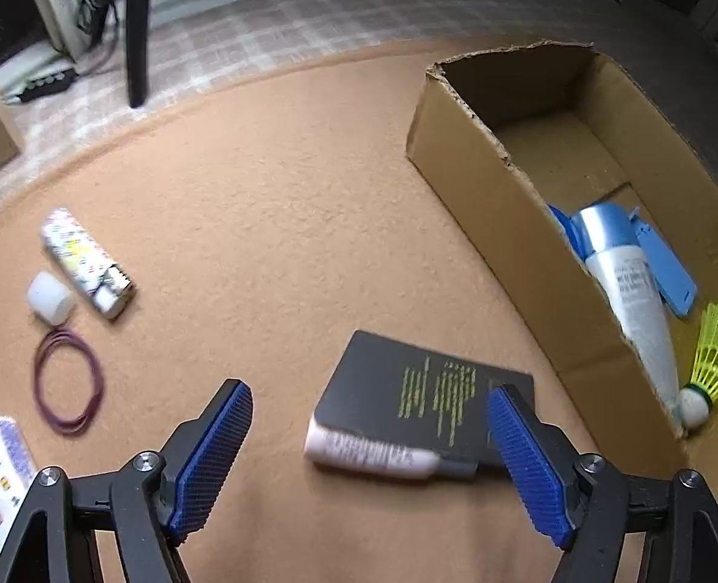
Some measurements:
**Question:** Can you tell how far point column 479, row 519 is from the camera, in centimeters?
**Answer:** 14.7

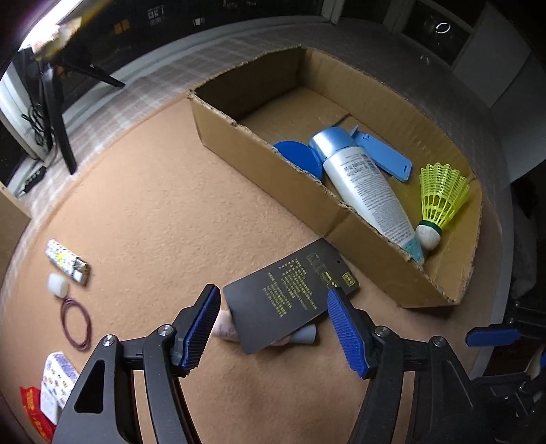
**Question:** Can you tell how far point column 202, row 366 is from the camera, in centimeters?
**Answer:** 13.3

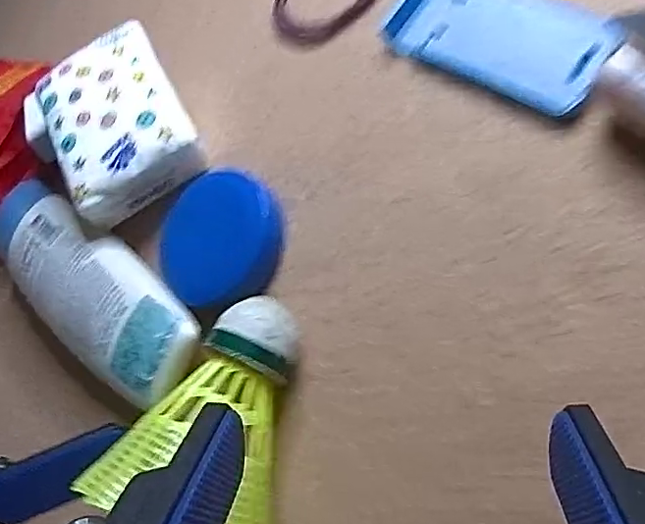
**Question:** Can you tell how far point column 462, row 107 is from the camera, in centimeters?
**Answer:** 18.9

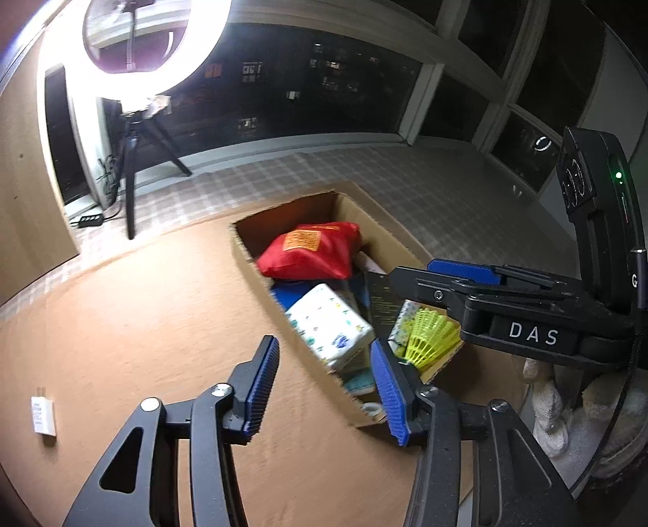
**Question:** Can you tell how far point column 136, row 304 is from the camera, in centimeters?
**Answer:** 24.6

